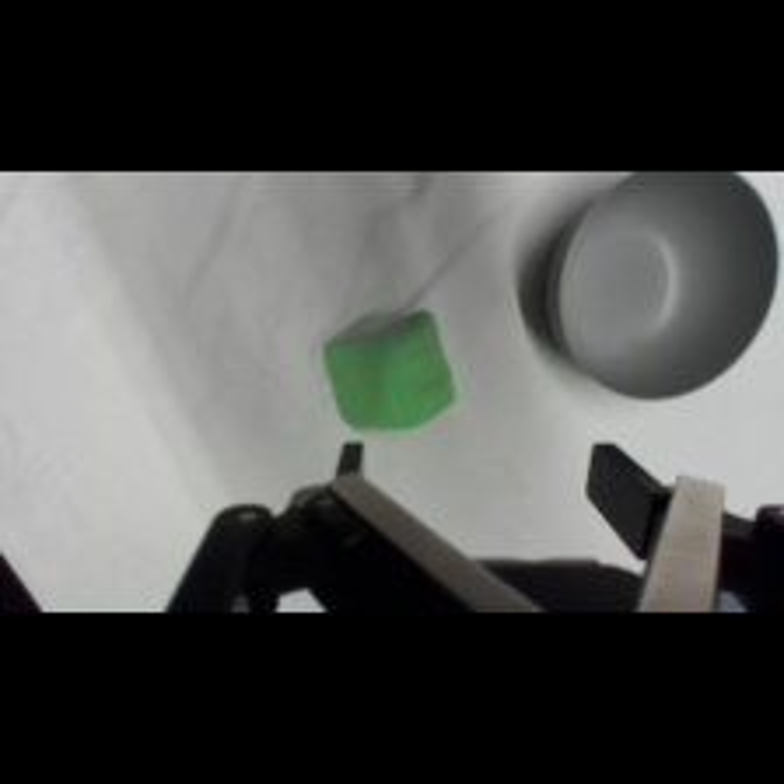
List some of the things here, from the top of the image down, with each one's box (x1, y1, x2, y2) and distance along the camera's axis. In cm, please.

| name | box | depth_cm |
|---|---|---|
| gray bowl | [550, 172, 777, 399] | 37.4 |
| green block | [326, 312, 455, 430] | 32.3 |

